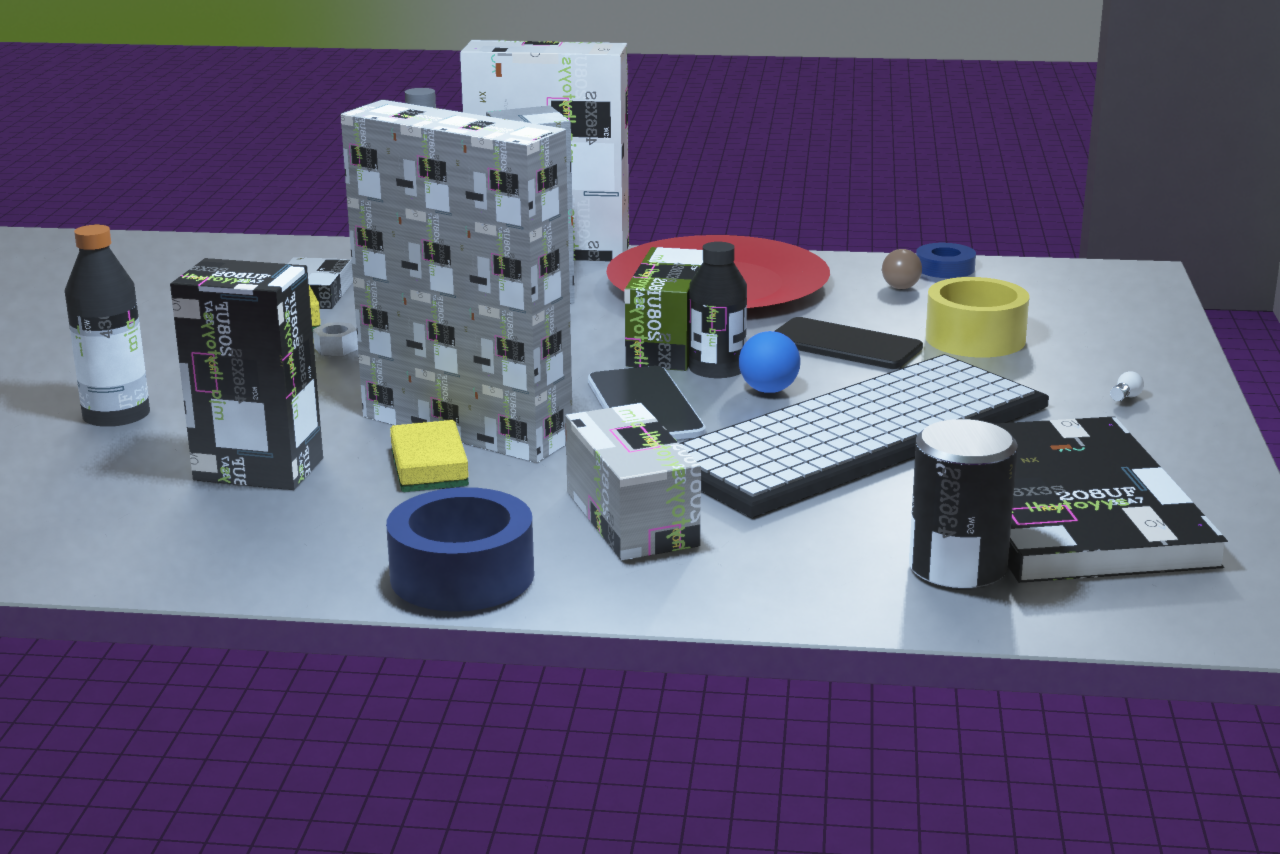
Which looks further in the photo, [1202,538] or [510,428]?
[510,428]

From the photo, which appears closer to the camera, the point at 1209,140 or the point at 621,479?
the point at 621,479

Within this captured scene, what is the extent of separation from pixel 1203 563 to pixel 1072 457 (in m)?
0.17

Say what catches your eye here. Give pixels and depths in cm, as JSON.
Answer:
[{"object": "ball", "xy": [901, 269], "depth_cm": 195.7}, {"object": "bottle", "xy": [105, 333], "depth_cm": 163.3}]

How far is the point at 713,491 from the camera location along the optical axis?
1521mm

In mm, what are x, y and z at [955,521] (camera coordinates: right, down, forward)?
(231, 69, 1356)

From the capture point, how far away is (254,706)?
100.76 inches

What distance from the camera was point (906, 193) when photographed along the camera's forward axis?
4.74 meters

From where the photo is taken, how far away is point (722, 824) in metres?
2.31

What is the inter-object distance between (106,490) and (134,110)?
168.43 inches

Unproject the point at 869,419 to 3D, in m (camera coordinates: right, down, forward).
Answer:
(0.201, -0.007, 1.628)

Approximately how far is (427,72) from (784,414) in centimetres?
456.6

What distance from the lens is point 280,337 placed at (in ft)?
4.89

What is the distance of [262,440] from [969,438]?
578 millimetres

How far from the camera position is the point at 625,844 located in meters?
2.27

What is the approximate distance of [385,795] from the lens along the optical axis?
2.37 metres

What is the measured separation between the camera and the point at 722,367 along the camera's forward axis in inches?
69.16

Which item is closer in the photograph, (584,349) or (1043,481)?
(1043,481)
